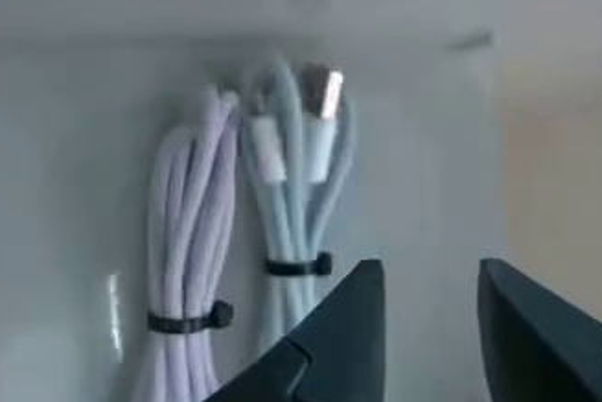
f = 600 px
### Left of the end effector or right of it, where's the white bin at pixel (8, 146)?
left

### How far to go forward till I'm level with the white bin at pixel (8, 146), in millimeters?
32

